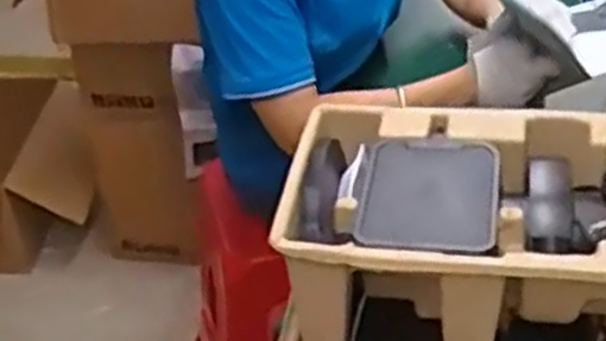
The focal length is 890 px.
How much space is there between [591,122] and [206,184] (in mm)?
1312

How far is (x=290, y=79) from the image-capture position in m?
1.07

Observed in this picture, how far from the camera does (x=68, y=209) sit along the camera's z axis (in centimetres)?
202.5

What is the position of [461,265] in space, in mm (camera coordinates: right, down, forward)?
(86, 51, 478)

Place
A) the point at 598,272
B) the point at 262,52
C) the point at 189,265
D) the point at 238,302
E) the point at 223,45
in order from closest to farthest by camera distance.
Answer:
the point at 598,272 < the point at 262,52 < the point at 223,45 < the point at 238,302 < the point at 189,265

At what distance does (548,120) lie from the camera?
55.9 cm

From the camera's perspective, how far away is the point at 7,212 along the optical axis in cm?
201.2

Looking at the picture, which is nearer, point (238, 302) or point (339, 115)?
point (339, 115)

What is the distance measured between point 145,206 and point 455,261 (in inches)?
62.26

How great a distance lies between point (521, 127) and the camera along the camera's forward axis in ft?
1.83

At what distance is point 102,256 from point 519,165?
5.306 feet

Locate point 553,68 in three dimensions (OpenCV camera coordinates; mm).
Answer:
(304, -124, 1083)

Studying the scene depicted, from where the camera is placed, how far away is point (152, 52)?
1768 mm

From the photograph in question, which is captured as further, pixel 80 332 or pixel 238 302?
pixel 80 332

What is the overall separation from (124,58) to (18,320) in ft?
2.19

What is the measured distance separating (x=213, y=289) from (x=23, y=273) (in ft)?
2.10

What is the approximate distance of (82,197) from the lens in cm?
201.8

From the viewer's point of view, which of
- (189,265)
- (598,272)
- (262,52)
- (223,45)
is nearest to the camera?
(598,272)

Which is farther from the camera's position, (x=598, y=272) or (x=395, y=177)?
(x=395, y=177)

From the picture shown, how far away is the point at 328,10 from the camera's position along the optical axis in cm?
110.9

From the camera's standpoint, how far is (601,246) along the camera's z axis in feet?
1.57

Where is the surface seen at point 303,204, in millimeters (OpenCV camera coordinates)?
(0, 21, 536)

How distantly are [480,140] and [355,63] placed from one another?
64.7 centimetres
